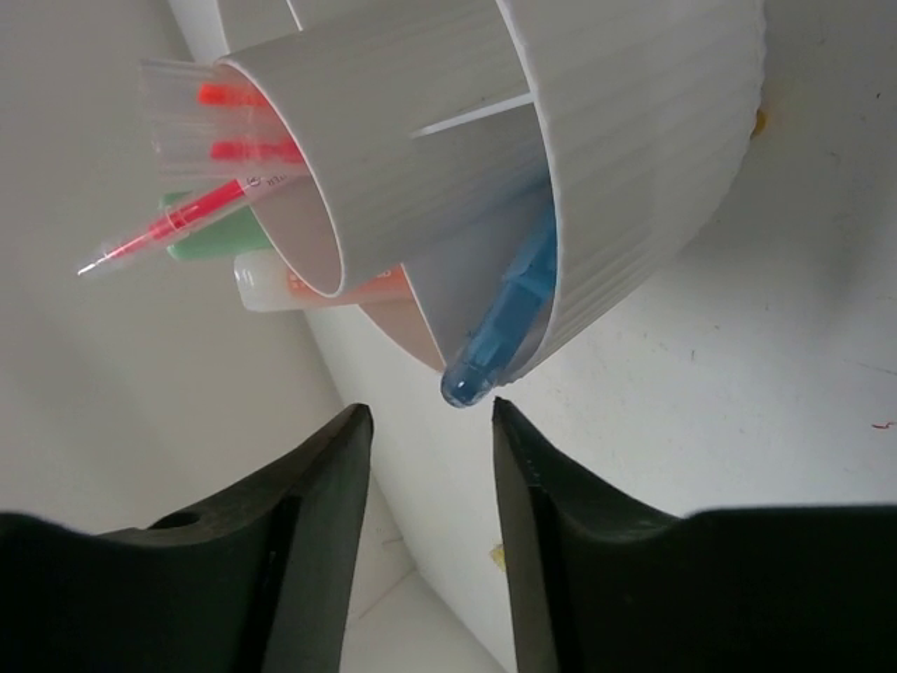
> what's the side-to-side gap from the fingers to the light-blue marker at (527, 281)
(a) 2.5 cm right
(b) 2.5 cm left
(a)
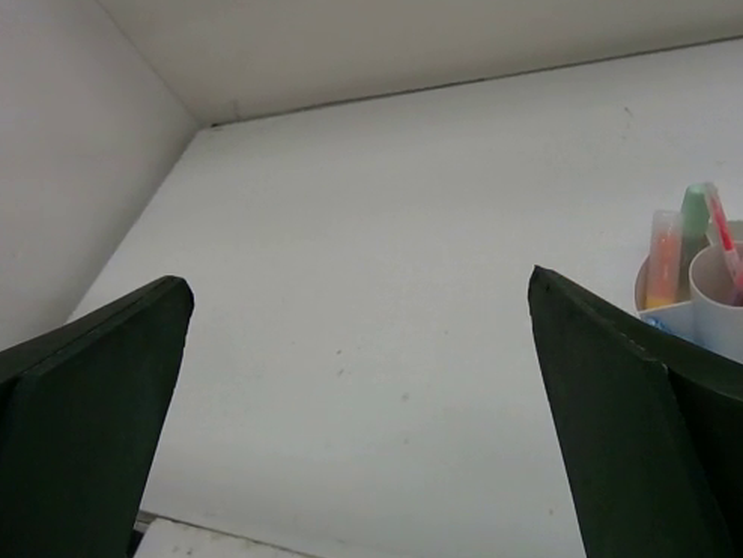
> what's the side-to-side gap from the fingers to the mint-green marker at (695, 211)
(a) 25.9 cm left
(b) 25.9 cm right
(b)
